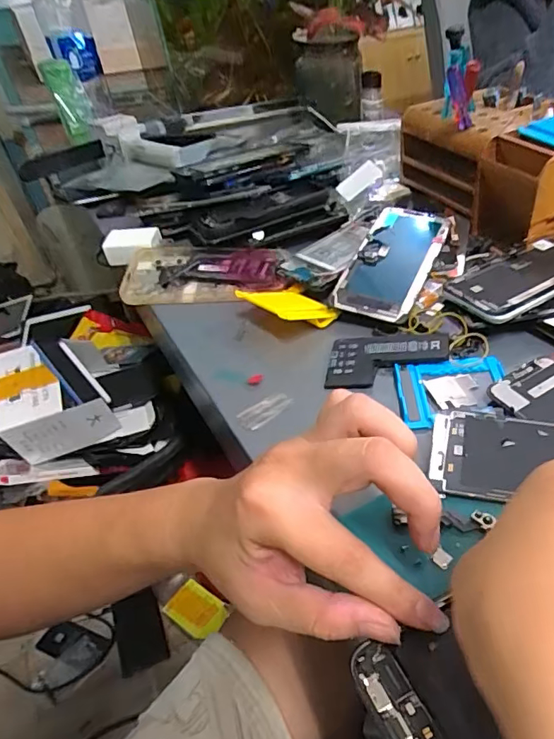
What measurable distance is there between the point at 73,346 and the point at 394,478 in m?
0.833

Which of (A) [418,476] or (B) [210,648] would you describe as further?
(B) [210,648]

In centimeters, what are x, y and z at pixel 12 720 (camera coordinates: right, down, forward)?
(-46.6, 63.8, 93.7)

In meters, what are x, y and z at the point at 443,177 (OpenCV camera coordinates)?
(0.187, -0.206, 0.560)

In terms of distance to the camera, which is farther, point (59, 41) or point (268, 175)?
point (59, 41)

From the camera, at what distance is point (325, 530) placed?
0.222 meters

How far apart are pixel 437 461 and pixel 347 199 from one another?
383 mm

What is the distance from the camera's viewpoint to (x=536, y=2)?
0.684 m

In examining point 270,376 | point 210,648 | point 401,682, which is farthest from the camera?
point 210,648

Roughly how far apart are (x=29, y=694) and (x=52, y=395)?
58.4 cm

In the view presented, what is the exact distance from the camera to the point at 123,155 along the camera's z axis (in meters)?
0.758

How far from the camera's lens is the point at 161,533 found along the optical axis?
300mm

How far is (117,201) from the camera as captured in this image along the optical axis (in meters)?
0.706

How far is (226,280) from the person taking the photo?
53.5 cm

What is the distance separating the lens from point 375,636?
211 millimetres

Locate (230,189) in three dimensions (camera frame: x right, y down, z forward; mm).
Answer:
(-44, -198, 626)

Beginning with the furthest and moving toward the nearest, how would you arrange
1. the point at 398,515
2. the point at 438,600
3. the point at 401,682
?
the point at 398,515 > the point at 438,600 > the point at 401,682

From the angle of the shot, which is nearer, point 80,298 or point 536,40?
point 536,40

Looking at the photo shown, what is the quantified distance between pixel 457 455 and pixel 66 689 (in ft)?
3.277

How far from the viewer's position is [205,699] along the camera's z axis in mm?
420

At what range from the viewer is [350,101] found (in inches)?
36.99

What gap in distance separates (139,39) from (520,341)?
1.176 meters

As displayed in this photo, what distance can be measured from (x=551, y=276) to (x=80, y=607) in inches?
17.61
